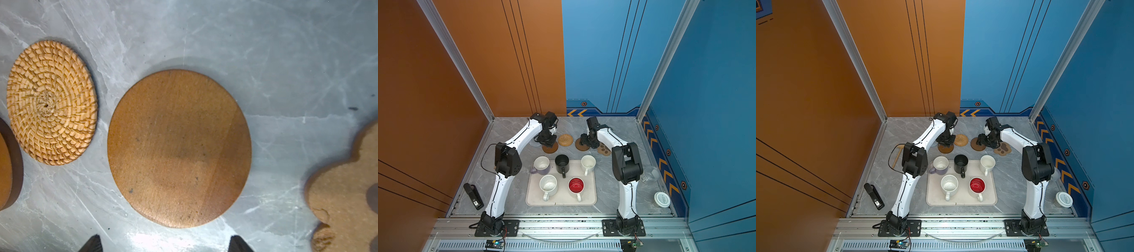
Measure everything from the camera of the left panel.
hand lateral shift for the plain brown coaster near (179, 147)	0.006 m to the right.
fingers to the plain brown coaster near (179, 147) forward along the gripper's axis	0.055 m.
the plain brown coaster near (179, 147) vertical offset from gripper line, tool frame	0.026 m up.
